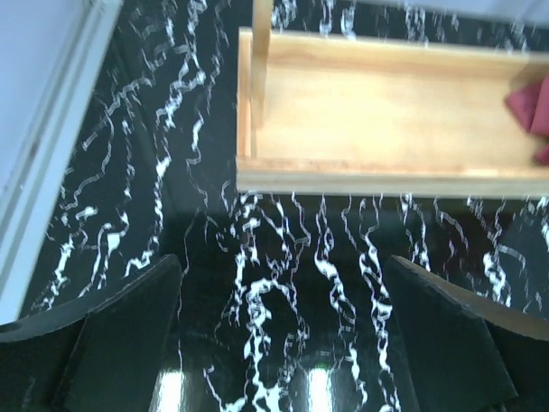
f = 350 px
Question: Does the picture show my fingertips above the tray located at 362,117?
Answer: No.

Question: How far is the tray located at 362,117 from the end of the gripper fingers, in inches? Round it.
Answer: Measured from the fingertips, the tray located at 362,117 is 17 inches away.

